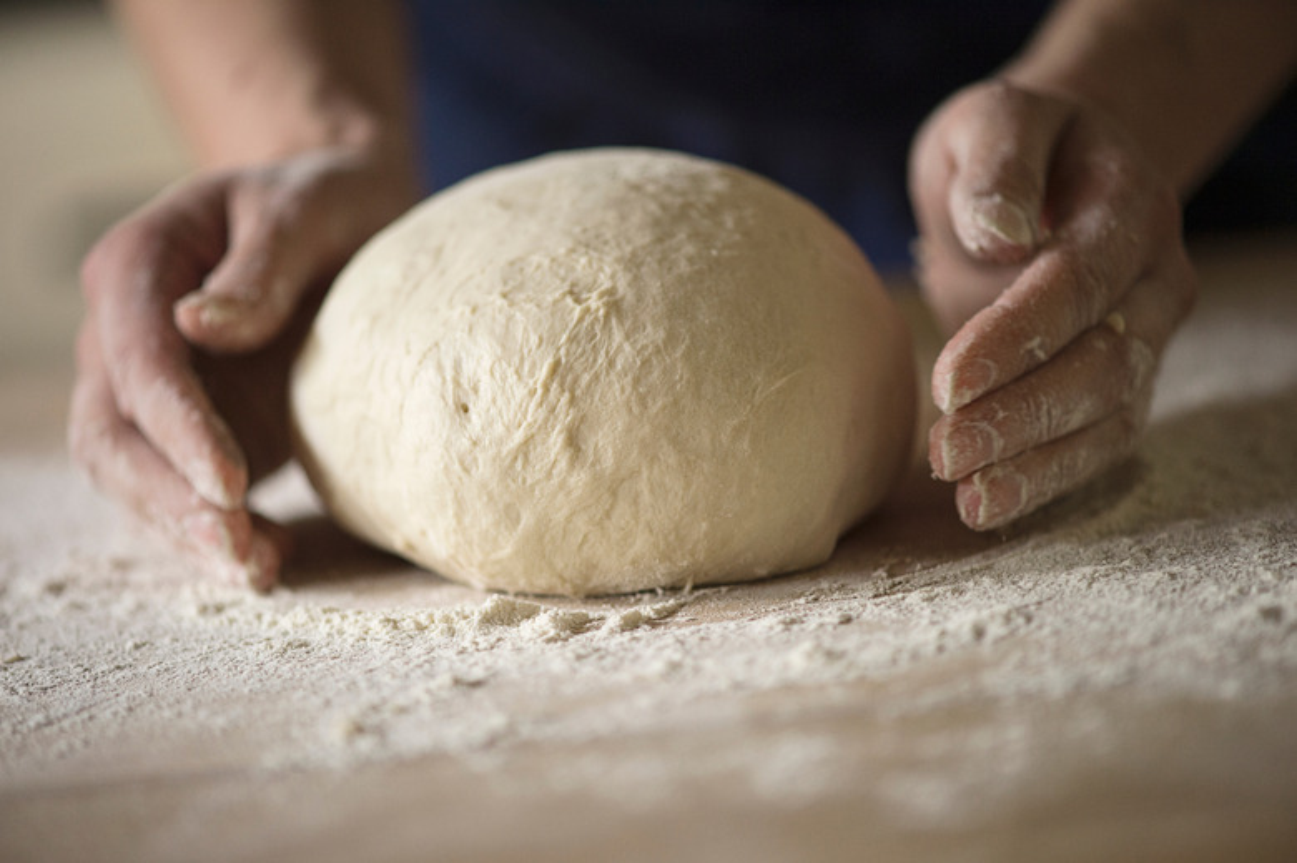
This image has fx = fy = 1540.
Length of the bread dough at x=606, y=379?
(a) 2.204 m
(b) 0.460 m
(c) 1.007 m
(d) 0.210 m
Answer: d
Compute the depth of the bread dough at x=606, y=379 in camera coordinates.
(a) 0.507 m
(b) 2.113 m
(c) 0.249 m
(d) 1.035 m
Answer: a
